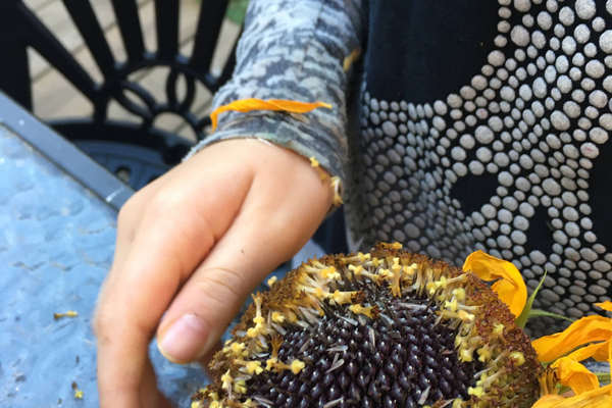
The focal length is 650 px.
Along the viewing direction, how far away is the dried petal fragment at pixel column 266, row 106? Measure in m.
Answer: 0.214 meters.
